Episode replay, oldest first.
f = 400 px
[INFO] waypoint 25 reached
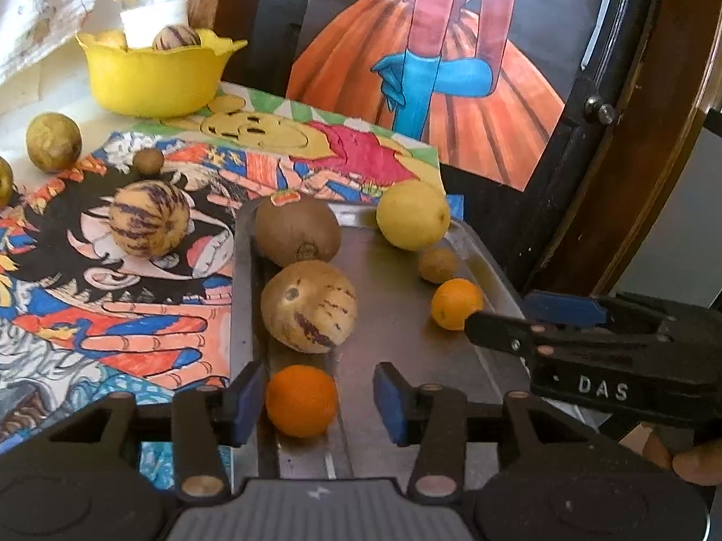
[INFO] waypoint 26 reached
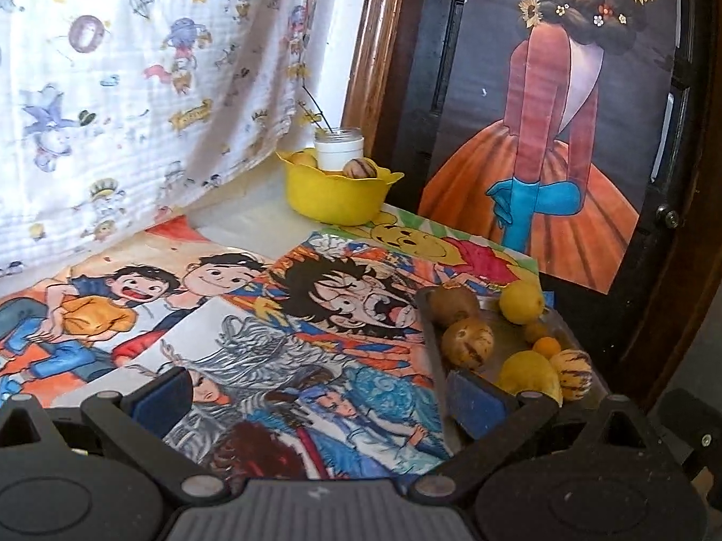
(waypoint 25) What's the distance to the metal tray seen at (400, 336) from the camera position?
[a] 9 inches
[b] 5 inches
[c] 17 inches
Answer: a
